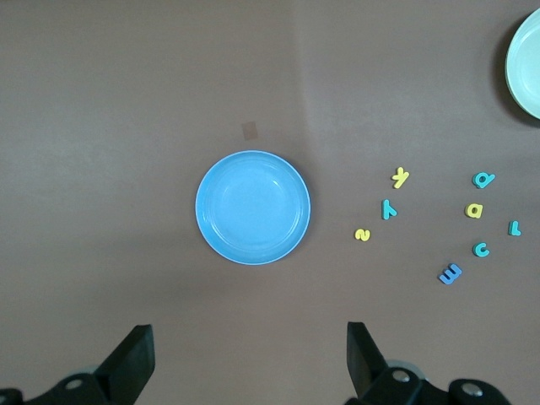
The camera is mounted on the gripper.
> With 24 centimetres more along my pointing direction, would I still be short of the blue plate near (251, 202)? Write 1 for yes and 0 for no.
1
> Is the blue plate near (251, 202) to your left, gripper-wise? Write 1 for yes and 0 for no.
1
